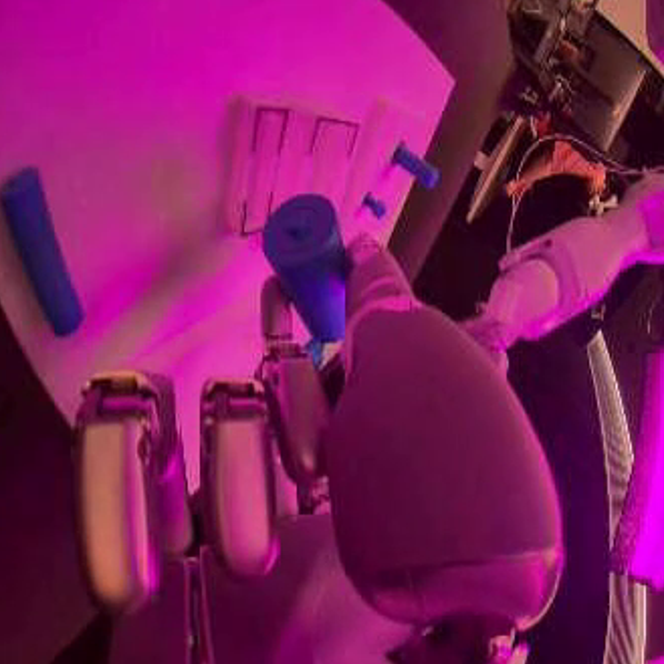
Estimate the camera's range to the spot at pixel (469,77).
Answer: 28.5 cm
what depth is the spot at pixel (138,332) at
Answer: 12.4 cm
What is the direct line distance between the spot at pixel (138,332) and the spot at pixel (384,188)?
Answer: 24.2 cm
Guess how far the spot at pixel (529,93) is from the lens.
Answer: 46.7 cm
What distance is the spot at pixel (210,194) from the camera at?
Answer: 12.2 cm
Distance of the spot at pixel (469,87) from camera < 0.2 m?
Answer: no
